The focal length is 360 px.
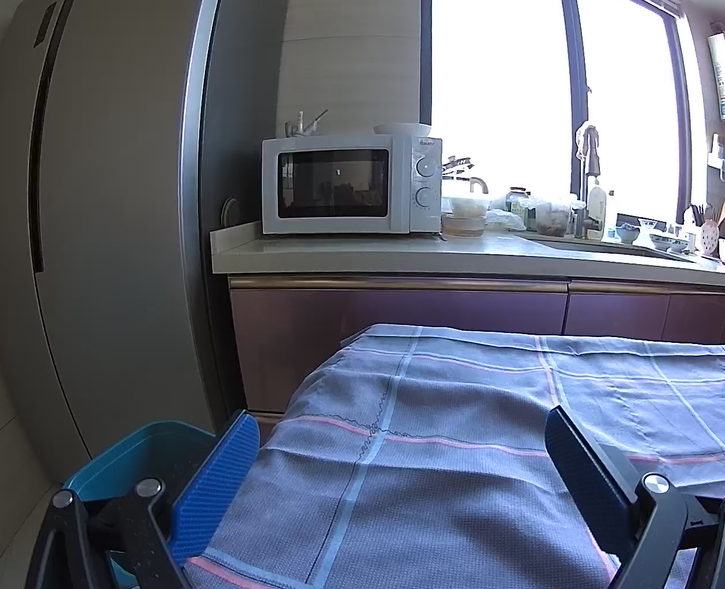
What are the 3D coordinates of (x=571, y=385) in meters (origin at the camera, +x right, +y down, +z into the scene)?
(0.225, 0.098, 0.330)

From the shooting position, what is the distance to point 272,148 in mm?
817

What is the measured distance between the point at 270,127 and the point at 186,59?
58.1 cm

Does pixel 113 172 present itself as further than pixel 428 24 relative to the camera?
No

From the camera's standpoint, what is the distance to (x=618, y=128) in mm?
1181

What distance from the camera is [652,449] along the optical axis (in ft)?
0.68

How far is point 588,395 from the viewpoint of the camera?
310 millimetres

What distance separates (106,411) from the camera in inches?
27.36

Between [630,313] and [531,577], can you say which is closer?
[531,577]

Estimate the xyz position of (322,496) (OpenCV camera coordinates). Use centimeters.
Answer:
(-2.9, 13.0, 20.5)

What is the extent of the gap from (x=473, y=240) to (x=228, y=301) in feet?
2.00

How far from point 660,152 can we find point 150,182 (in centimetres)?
199.5

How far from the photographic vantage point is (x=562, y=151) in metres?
1.22

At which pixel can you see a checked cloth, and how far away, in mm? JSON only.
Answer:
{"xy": [456, 486], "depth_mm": 205}

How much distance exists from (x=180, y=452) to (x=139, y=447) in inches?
2.04

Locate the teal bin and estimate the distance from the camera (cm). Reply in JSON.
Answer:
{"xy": [125, 457], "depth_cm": 31.0}

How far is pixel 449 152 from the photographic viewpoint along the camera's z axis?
4.104 feet

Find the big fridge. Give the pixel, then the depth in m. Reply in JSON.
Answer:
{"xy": [108, 226], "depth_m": 0.579}

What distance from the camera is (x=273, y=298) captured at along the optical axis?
0.70 m

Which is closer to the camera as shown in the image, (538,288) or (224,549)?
(224,549)
